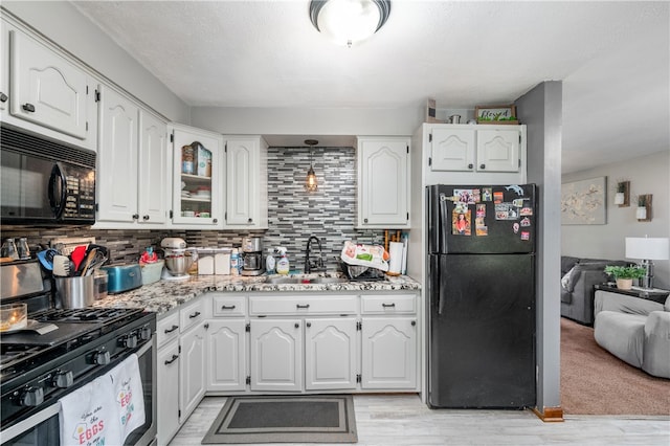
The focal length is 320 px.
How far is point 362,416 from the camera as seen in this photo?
2.25 metres

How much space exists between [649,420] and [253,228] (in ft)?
10.6

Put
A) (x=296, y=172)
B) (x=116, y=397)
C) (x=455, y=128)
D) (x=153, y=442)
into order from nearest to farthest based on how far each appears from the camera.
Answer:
(x=116, y=397), (x=153, y=442), (x=455, y=128), (x=296, y=172)

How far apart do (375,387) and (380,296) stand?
695mm

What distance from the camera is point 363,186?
9.00 ft

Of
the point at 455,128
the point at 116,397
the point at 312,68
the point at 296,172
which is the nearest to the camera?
the point at 116,397

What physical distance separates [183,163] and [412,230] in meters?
1.93

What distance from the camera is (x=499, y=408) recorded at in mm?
2332

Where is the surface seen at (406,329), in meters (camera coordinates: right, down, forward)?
(0.55, 0.81, 2.44)

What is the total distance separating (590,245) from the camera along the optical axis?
539 cm

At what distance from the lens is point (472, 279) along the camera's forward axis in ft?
7.40

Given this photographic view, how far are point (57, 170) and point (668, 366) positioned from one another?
14.8ft

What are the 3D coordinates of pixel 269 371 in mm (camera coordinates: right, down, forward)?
(-492, 1113, 2410)

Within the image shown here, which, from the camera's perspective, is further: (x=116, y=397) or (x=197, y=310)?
(x=197, y=310)

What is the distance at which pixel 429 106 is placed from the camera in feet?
8.34

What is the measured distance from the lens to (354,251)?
105 inches

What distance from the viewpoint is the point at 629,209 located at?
4.75 meters

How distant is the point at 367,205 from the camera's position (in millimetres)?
2750

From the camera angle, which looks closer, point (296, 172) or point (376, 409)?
point (376, 409)

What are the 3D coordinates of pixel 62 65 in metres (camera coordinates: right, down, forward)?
(-1.24, -0.72, 1.46)

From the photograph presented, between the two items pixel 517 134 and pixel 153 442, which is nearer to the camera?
pixel 153 442

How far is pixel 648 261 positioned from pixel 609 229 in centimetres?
101

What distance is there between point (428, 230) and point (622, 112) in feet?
7.14
